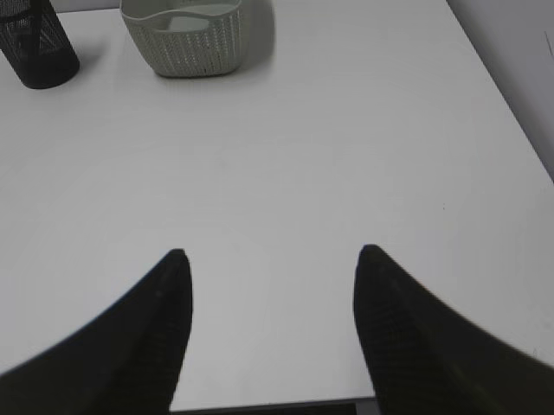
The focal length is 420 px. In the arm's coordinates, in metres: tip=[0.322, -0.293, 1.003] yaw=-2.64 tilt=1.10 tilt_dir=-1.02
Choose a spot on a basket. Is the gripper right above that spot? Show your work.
Basket: pixel (194, 40)
Going straight down, the gripper lands: below the image
Offset right in the image ≈ -0.102 m
Offset up in the image ≈ 0.387 m
Image right, in the arm's axes = (cos(yaw), sin(yaw)) = (cos(-2.64), sin(-2.64)) = (-0.877, -0.481)
Image up, in the arm's axes = (-sin(yaw), cos(yaw)) = (0.481, -0.877)
Move = offset right × image right + offset up × image up = -0.102 × (-0.877, -0.481) + 0.387 × (0.481, -0.877) = (0.276, -0.290) m
Target = tip + move = (0.322, -0.293) + (0.276, -0.290) = (0.598, -0.583) m
Length of the move = √(0.276² + (-0.290)²) = 0.400 m
Lined up (within 0.02 m)? 0.400 ≥ 0.02, so no
